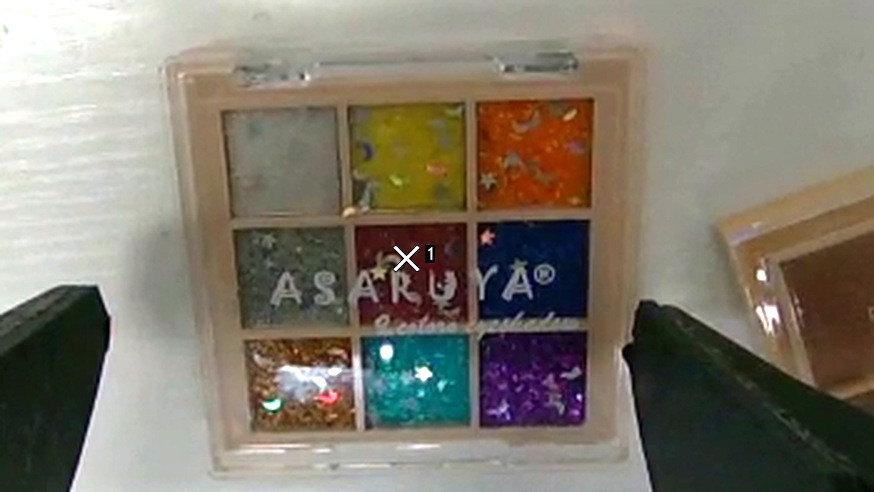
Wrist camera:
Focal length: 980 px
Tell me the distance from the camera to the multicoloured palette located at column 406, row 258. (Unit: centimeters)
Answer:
15.6
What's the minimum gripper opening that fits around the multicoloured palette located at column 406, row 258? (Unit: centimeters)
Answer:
7.1
